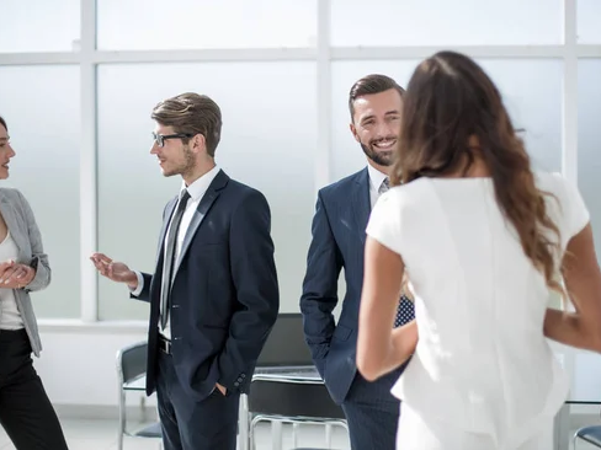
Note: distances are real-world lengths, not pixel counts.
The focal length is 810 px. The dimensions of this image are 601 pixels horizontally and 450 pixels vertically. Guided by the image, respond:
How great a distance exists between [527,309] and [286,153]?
4420 millimetres

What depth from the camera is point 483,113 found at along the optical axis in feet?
4.99

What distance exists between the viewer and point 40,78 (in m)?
6.10

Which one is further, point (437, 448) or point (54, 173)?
point (54, 173)

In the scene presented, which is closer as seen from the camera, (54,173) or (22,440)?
(22,440)

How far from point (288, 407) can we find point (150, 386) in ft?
2.14

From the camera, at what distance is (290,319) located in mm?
4496

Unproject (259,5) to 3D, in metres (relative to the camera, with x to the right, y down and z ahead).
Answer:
(-0.30, -1.58, 5.83)

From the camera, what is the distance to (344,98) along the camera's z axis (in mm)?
5778

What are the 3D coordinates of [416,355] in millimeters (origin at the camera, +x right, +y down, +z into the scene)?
(234, 264, 1618)

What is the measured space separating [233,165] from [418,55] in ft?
5.04

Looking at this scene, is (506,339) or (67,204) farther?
(67,204)

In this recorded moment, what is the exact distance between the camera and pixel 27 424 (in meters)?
3.23

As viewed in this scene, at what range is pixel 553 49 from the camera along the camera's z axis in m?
5.54

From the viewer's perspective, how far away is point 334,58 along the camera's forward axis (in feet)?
18.8

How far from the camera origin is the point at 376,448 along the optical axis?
2322 mm

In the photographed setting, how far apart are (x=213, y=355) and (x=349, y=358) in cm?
66

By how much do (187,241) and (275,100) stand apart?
3.16 metres

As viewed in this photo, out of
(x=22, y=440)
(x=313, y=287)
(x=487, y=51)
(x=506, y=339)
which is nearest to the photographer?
(x=506, y=339)

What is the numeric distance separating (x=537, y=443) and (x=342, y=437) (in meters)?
4.07

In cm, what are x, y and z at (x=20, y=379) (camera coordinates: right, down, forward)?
(-112, 62, 327)

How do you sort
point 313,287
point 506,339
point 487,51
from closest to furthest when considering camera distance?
point 506,339
point 313,287
point 487,51

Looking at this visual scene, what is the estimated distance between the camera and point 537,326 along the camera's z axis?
1.57 meters
